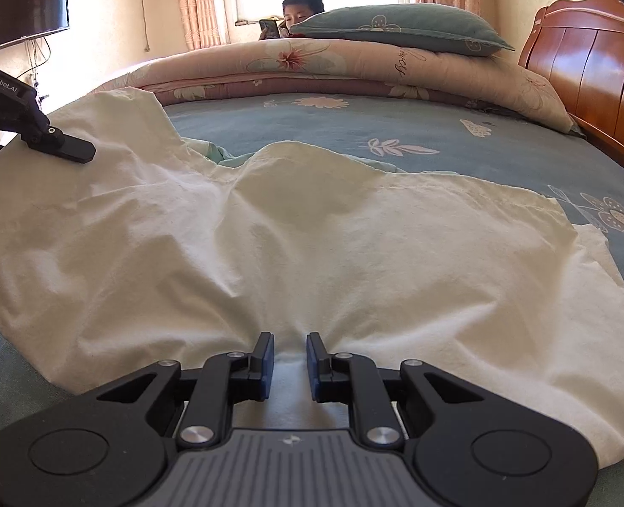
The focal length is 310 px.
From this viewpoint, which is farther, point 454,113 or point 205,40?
point 205,40

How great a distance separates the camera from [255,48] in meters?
0.83

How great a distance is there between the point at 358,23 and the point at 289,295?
3.389 feet

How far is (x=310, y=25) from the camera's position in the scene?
0.87m

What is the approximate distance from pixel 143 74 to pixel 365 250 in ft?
4.00

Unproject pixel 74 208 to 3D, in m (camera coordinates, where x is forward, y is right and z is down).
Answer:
(0.142, -0.135, -0.028)

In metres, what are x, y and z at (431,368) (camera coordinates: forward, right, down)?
(0.084, 0.036, 0.033)

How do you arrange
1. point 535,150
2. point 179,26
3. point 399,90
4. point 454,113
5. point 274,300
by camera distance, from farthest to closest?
1. point 179,26
2. point 399,90
3. point 454,113
4. point 535,150
5. point 274,300

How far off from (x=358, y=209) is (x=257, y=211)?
6.6cm

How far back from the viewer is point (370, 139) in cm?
49.8

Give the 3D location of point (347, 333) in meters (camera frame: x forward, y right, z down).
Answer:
(0.141, 0.016, 0.036)

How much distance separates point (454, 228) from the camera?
0.18 metres

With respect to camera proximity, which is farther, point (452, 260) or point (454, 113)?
point (454, 113)

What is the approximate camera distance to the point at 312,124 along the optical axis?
0.58 m

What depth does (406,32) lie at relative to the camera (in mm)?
771

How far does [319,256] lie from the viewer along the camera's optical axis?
0.17 m

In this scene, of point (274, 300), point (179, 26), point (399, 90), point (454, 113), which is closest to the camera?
point (274, 300)

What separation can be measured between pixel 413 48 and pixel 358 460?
1.04 m

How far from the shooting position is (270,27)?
0.99 m

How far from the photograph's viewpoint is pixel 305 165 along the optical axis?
21.8cm

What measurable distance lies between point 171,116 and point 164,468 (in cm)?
93.0

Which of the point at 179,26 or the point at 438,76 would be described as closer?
the point at 438,76

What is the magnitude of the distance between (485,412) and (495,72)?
1027 millimetres
